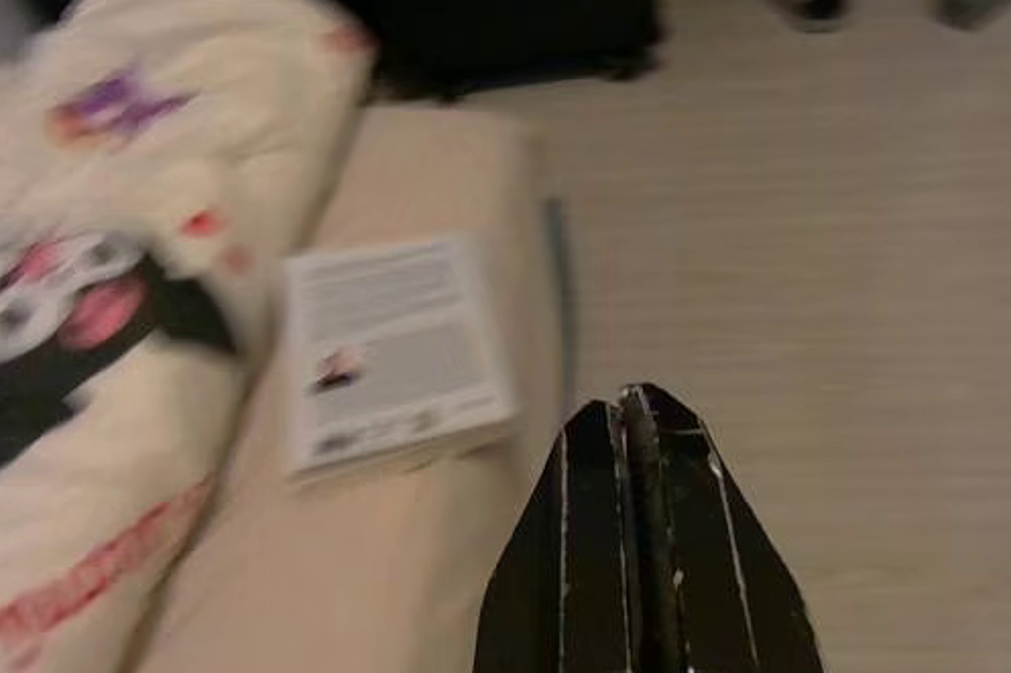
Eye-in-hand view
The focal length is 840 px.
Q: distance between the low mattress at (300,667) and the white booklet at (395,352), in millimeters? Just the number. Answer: 215
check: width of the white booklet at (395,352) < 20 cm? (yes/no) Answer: Yes
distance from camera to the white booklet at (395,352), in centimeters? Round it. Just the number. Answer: 57
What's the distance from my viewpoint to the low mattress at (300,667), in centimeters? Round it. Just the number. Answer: 44
